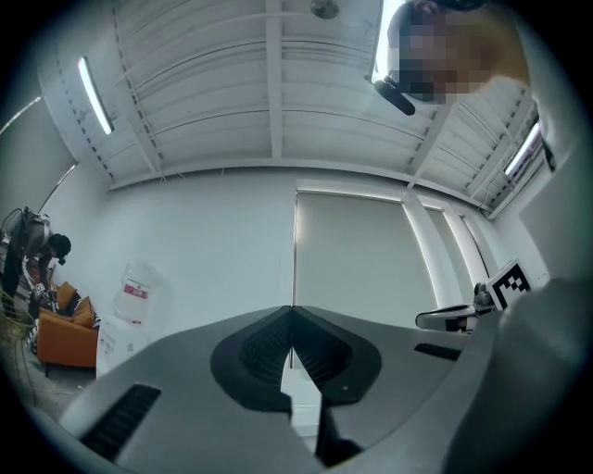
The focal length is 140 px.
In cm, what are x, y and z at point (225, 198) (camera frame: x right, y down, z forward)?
(-77.3, -42.3, 140.7)

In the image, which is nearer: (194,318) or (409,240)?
(194,318)

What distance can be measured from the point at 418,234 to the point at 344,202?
1.067 meters

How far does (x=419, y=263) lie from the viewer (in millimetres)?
1257

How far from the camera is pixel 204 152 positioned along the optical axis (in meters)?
1.534

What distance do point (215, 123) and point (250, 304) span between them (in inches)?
77.12

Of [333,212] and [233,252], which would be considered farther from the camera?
[333,212]

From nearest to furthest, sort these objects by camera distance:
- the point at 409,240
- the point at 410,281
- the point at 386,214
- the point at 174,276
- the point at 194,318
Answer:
the point at 194,318 → the point at 174,276 → the point at 410,281 → the point at 409,240 → the point at 386,214

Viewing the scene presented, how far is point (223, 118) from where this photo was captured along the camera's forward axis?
1209 millimetres

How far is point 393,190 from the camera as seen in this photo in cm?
165.0

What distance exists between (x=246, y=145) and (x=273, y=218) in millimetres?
1112

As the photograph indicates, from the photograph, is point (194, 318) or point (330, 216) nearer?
point (194, 318)

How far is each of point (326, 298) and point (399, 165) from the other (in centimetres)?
210.4

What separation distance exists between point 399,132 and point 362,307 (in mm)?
2070

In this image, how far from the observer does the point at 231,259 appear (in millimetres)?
1028

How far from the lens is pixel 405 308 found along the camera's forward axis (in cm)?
100.3

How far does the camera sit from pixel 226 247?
1082 mm

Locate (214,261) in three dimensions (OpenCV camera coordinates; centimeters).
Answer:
(-64.9, 19.5, 101.1)

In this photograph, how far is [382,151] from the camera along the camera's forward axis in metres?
1.521

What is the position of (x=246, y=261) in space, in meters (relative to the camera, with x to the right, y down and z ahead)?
(-0.383, 0.188, 1.025)

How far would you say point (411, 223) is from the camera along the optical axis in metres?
1.571

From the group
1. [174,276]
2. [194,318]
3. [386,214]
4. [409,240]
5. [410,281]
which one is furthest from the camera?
[386,214]

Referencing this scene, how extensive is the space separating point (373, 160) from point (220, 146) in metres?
2.077
